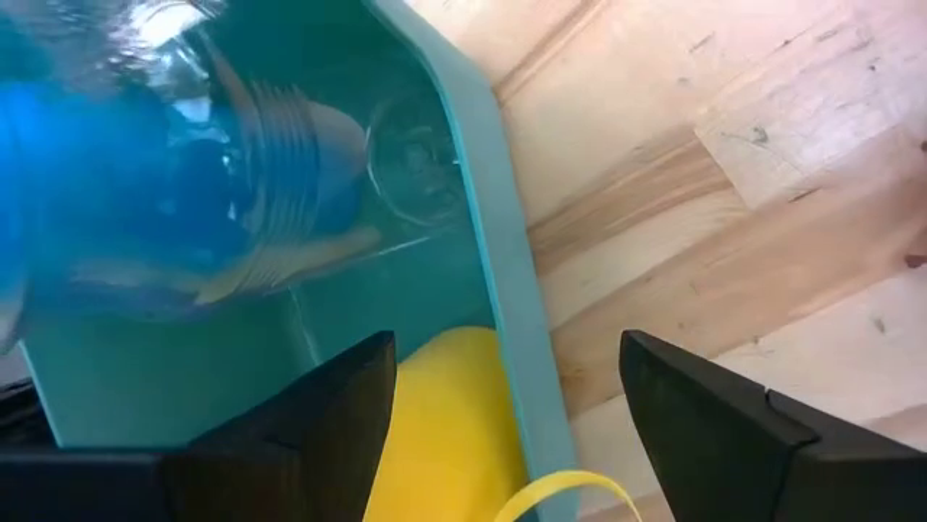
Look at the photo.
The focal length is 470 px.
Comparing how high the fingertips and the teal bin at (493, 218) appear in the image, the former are lower.
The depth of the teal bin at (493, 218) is 14 cm.
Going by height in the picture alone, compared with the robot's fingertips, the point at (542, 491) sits lower.
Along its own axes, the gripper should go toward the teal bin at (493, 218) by 0 cm to the left and 2 cm up.
